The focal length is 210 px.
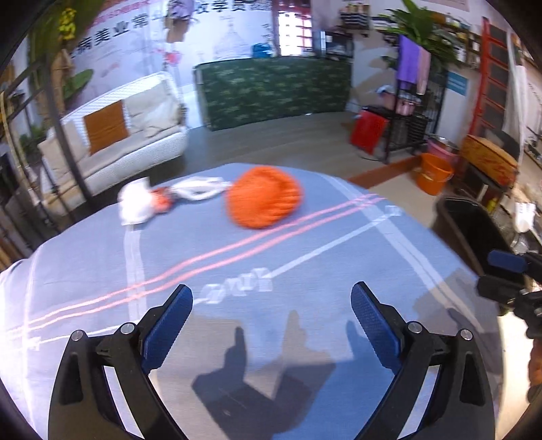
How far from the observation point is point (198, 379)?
0.435 feet

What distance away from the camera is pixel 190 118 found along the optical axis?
6.563 feet

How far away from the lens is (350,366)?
0.447 feet

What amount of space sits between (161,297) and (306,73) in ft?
8.134

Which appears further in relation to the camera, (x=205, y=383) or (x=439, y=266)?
(x=439, y=266)

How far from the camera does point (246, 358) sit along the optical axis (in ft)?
0.487

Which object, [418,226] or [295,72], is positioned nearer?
[418,226]

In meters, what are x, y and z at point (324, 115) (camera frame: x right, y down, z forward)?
(0.614, -1.324, 2.154)

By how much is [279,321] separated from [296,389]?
0.212 ft

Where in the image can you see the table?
(305, 244)

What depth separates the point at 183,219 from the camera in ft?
0.871

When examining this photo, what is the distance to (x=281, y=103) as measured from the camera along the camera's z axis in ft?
6.422

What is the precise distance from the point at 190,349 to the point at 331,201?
24.5cm

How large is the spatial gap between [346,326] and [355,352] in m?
0.026

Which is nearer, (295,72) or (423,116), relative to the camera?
(423,116)

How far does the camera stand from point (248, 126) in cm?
189.8

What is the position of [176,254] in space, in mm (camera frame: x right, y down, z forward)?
(-113, 32, 225)

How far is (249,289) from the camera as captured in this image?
19.5 centimetres
